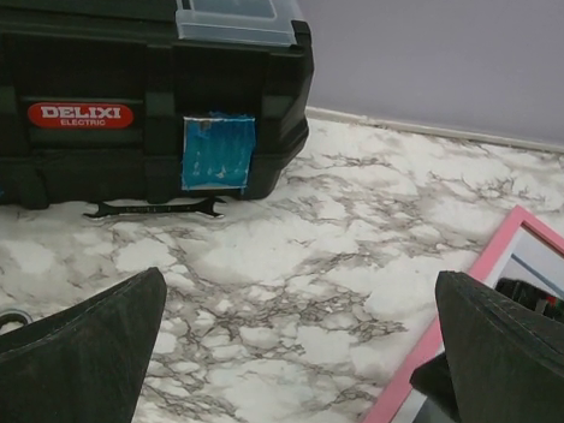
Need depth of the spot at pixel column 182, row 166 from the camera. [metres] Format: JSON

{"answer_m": 0.459}

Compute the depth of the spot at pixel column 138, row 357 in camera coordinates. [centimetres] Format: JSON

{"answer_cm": 13.3}

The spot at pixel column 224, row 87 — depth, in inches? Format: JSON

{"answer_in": 16.7}

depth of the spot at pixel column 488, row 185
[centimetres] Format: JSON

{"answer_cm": 68.6}

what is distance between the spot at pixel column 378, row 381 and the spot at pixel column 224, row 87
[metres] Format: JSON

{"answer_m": 0.322}

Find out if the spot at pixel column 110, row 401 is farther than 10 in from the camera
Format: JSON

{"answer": false}

